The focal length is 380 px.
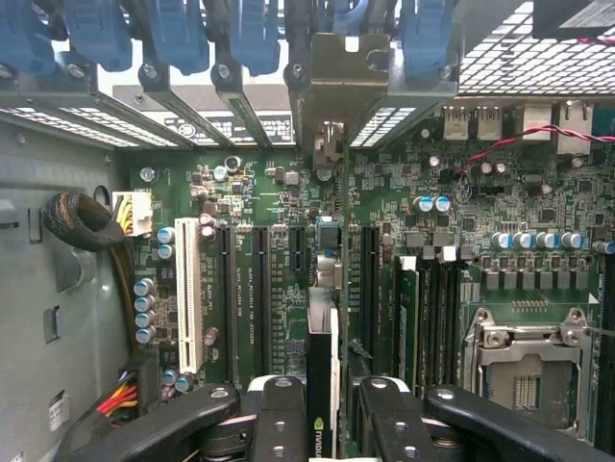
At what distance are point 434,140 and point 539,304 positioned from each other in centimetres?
11.5

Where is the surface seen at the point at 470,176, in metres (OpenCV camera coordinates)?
(0.092, -0.033, 0.213)

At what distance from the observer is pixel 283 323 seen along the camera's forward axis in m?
0.221

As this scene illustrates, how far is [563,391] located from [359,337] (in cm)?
12.8

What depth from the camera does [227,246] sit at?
0.214 metres

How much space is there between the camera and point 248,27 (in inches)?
3.52

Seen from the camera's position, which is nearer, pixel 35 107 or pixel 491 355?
pixel 35 107

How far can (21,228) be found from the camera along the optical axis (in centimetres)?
14.3

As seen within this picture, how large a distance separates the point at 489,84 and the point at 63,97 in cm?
16.1

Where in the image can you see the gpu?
(322, 386)

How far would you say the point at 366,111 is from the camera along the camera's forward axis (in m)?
0.128

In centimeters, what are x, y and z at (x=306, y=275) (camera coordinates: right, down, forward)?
(0.0, 2.3, 22.0)

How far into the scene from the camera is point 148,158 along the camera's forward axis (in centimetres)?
21.3

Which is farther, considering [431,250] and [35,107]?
[431,250]

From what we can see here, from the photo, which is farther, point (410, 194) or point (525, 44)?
point (410, 194)

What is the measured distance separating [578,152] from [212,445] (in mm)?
205

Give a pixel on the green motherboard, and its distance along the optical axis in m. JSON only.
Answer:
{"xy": [289, 221], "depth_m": 0.217}

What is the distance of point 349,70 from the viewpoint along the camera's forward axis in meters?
0.099

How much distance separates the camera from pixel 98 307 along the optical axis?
196 mm
